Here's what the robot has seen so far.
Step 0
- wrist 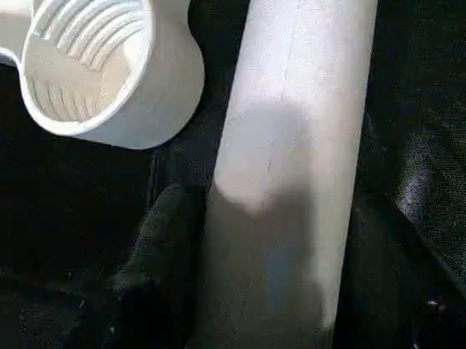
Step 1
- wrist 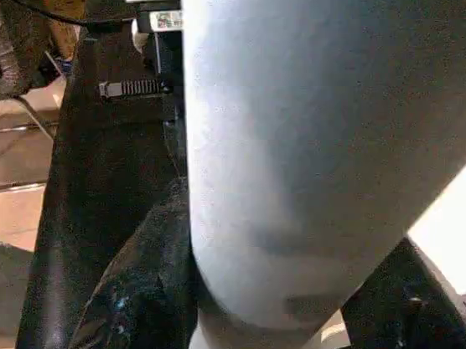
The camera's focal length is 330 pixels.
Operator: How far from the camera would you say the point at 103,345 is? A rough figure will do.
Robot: 55 millimetres.
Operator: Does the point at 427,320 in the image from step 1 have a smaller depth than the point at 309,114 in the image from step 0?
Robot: Yes.
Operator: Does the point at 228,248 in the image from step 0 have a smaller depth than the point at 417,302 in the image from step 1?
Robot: No.
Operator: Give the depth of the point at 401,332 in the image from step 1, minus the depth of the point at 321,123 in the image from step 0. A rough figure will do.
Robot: -21 millimetres.
